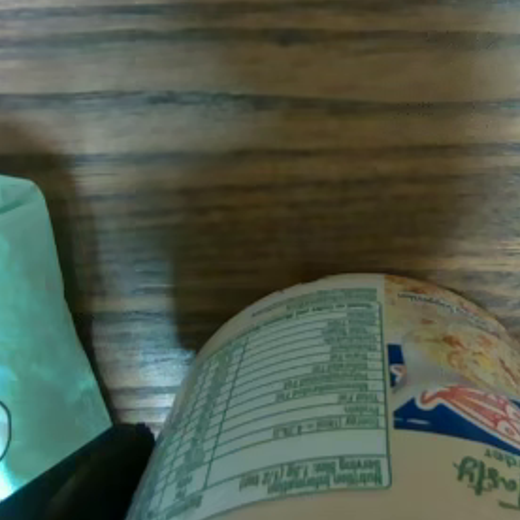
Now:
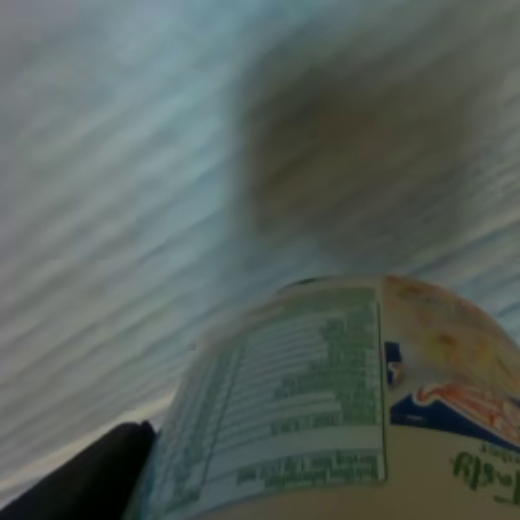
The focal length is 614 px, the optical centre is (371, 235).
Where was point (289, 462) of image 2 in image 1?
on the gripper
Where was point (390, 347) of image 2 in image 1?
on the gripper
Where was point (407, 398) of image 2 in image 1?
on the gripper
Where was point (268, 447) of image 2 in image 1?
on the gripper
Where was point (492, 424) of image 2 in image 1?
on the gripper
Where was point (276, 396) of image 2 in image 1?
on the gripper
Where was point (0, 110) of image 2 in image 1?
out of view
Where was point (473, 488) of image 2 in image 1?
on the gripper
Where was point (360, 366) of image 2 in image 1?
on the gripper
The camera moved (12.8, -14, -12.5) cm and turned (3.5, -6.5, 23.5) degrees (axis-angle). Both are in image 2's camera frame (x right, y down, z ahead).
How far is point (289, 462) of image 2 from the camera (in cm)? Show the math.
Same point in image 1: it moves with the camera, so can't triangulate
Depth ≈ 6.6 cm
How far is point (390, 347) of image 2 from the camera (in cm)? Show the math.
Same point in image 1: it moves with the camera, so can't triangulate
Depth ≈ 8.2 cm
